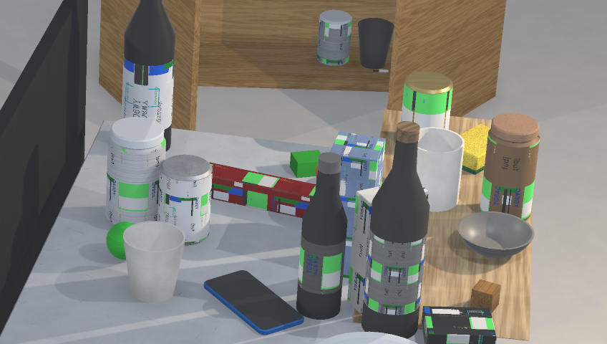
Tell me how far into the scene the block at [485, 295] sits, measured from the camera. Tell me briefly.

It's 325 centimeters away.

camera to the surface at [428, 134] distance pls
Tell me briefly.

354 centimeters or so.

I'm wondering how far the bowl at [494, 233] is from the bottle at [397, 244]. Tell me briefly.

Just about 37 centimeters.

